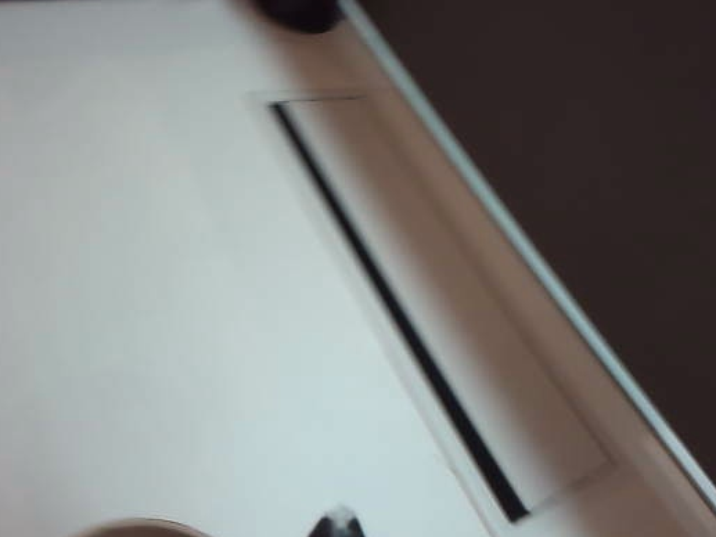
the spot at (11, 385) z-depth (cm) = 31.9
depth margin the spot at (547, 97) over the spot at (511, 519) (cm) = 7.4
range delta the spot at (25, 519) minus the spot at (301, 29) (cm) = -31.2
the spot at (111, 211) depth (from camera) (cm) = 40.2
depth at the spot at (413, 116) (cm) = 56.6
